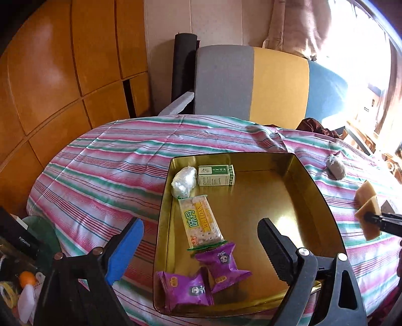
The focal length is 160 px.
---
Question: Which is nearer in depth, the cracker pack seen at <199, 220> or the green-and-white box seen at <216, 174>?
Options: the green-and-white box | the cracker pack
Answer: the cracker pack

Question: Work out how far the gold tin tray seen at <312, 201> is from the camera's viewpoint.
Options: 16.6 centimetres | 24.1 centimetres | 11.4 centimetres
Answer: 24.1 centimetres

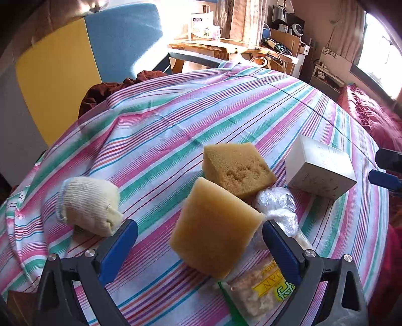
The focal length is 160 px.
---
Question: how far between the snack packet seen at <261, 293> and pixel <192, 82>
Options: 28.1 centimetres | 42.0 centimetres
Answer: 42.0 centimetres

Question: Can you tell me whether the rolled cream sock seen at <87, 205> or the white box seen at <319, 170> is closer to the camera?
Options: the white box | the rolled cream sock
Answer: the rolled cream sock

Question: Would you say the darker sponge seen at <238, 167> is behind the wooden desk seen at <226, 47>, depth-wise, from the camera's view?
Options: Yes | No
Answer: No

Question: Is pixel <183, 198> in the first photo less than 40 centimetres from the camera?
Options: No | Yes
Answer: Yes

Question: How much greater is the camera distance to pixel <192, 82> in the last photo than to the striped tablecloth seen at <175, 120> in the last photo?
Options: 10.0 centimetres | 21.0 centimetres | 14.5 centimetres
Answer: 10.0 centimetres

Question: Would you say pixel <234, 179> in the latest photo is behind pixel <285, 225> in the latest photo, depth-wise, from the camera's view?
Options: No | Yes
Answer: Yes

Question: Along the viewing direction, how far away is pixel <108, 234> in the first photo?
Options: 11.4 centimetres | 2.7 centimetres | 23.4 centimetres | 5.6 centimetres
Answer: 23.4 centimetres

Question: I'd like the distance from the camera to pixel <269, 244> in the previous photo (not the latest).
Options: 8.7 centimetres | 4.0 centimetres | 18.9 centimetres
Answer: 8.7 centimetres

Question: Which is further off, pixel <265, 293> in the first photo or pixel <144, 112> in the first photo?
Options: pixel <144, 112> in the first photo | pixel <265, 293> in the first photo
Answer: pixel <144, 112> in the first photo

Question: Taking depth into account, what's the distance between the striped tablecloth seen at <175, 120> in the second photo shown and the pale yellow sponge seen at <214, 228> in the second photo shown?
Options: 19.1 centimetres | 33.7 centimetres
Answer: 19.1 centimetres

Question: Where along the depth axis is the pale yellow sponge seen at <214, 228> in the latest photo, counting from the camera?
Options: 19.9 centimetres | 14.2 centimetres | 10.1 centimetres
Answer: 10.1 centimetres

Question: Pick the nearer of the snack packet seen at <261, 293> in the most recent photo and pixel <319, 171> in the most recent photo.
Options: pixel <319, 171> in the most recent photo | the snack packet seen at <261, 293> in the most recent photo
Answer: the snack packet seen at <261, 293> in the most recent photo

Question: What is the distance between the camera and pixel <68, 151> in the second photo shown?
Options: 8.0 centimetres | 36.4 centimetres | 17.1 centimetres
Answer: 17.1 centimetres

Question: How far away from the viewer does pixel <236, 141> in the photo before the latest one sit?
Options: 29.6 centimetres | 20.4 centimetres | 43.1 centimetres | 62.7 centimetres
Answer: 43.1 centimetres

